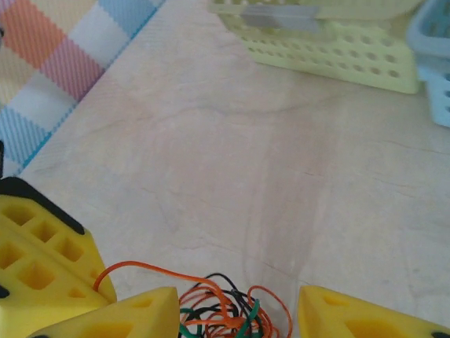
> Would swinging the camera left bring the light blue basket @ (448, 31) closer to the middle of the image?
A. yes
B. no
B
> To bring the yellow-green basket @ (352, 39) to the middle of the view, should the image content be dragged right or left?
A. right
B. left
B
